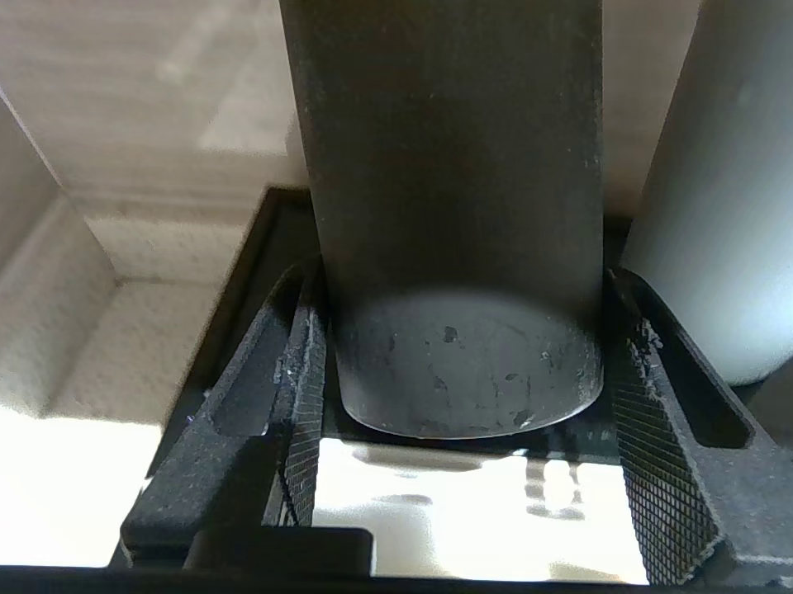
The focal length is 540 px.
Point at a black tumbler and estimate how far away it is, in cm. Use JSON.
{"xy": [447, 85], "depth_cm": 9.5}
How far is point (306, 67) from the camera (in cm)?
10.5
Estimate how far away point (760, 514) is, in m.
0.081
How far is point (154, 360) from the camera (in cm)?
24.3
